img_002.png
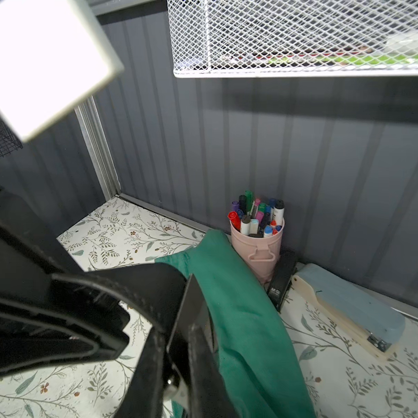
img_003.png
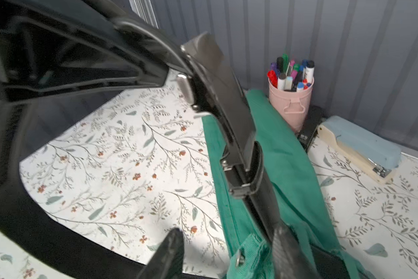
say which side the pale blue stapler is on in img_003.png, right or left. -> Right.
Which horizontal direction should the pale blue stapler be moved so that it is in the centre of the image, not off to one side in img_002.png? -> Left.
